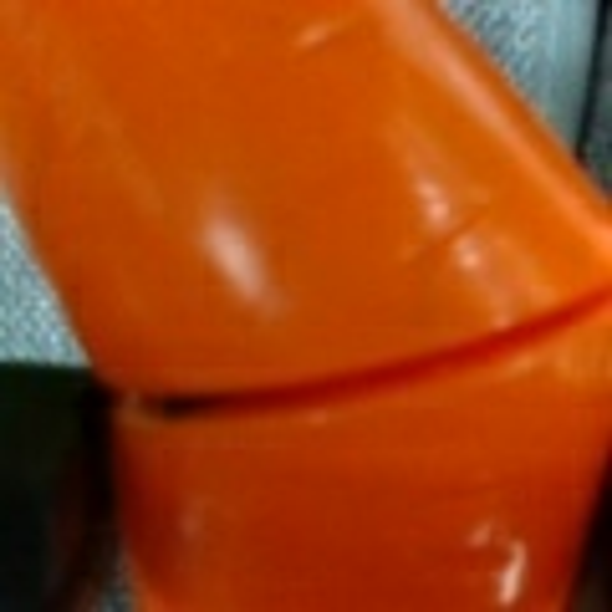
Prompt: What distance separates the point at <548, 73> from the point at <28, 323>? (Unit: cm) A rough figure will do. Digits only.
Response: 9

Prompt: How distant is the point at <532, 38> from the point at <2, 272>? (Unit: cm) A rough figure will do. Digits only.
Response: 9

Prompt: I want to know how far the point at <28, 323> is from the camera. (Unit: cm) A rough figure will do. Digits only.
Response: 12

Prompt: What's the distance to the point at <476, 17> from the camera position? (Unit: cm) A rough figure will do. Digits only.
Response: 11

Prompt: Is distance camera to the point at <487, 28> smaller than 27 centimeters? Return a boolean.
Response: true

